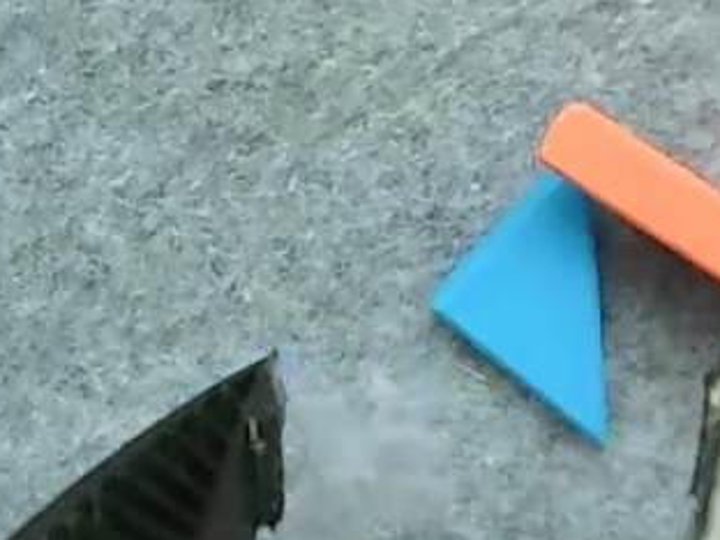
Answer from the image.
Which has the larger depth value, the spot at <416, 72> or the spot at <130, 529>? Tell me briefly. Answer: The spot at <416, 72>.
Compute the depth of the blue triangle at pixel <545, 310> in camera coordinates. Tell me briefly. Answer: 15.4 cm from the camera.
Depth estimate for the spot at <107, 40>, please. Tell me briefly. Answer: Roughly 15.6 cm from the viewpoint.
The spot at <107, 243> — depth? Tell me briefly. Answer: About 16.4 cm.
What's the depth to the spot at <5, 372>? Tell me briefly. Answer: 17.2 cm from the camera.
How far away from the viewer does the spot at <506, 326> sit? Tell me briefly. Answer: Close to 15.5 cm.
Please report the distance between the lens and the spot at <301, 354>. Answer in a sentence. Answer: It's roughly 16.6 cm from the lens.
